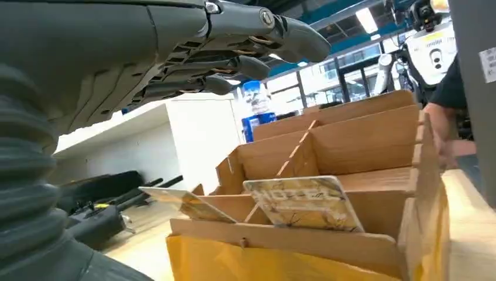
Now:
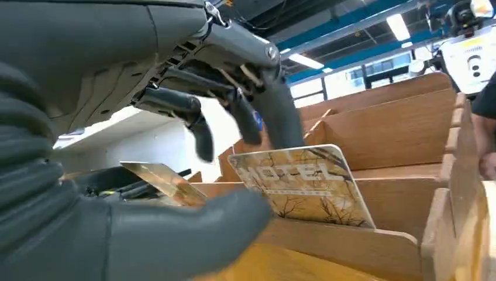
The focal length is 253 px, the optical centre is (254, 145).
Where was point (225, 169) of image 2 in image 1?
[224, 178]
